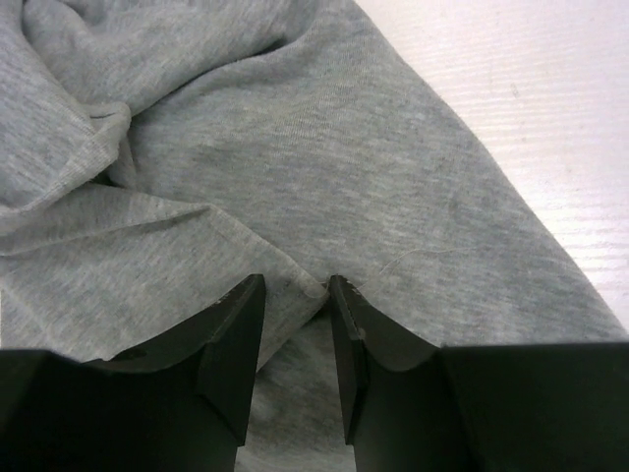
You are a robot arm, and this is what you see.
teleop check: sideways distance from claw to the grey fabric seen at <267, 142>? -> Left 11 mm.
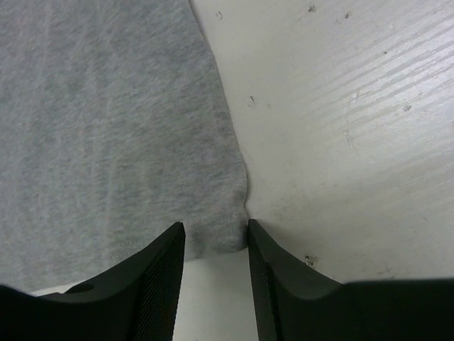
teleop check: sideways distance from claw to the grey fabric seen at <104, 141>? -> Left 73 mm.
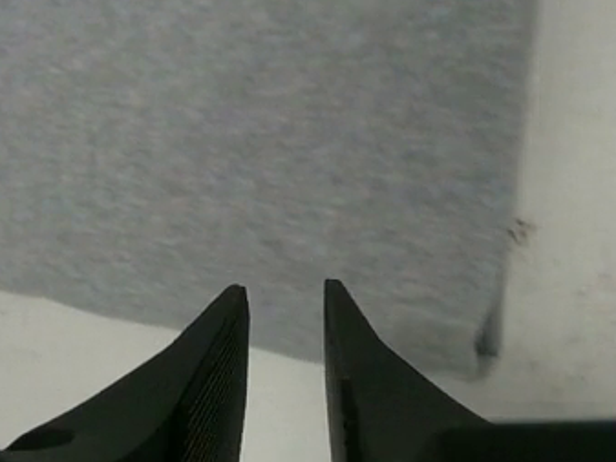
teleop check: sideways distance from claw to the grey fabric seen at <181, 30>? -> Left 43 mm.
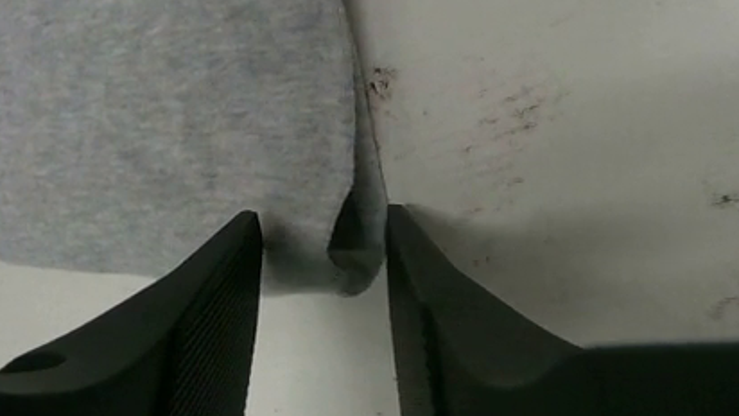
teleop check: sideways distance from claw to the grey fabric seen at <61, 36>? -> Left 82 mm.
